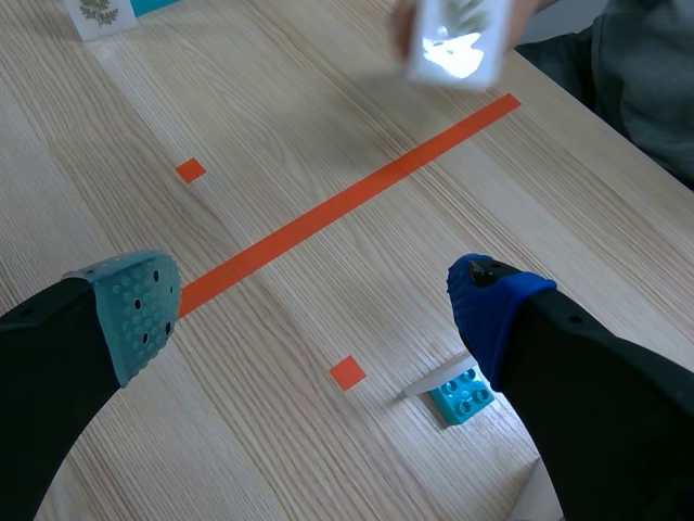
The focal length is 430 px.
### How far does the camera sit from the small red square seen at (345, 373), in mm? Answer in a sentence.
The small red square seen at (345, 373) sits 308 millimetres from the camera.

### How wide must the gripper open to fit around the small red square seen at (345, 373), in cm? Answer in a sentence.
The small red square seen at (345, 373) has a width of 2.0 centimetres.

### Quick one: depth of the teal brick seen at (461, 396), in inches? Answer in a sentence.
In camera coordinates, the teal brick seen at (461, 396) has a depth of 11.4 inches.

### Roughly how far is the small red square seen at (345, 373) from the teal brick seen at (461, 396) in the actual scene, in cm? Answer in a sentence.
The estimated distance from the teal brick seen at (461, 396) to the small red square seen at (345, 373) is 8.3 centimetres.

